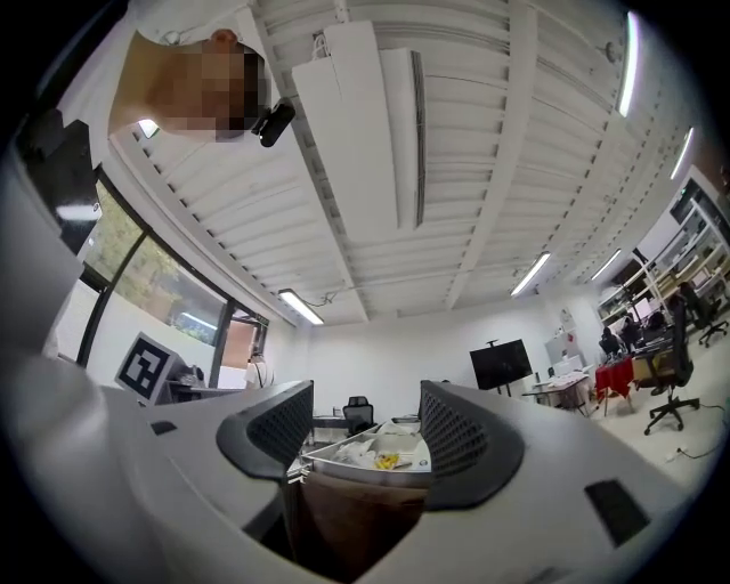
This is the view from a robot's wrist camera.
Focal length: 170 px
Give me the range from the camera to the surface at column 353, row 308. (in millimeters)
About 3456 millimeters
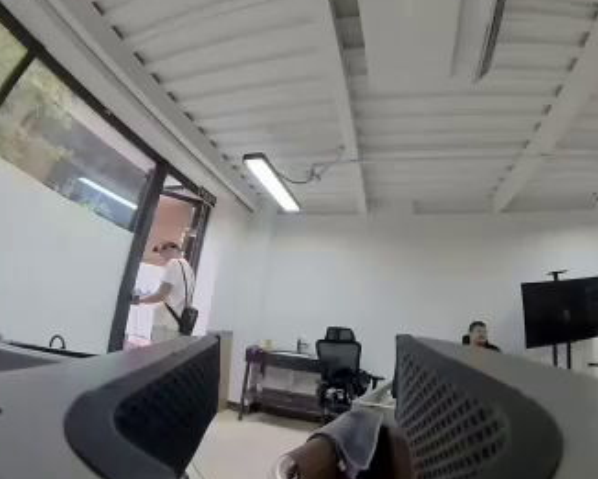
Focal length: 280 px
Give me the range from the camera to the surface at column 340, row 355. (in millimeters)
About 3006 millimeters
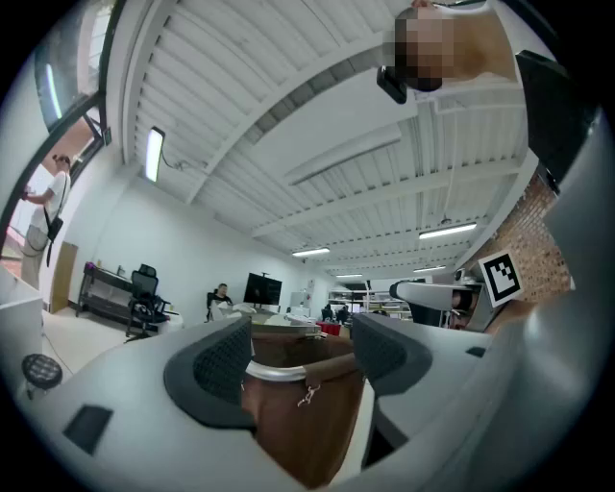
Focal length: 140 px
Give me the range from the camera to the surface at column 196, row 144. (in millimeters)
About 1568 millimeters
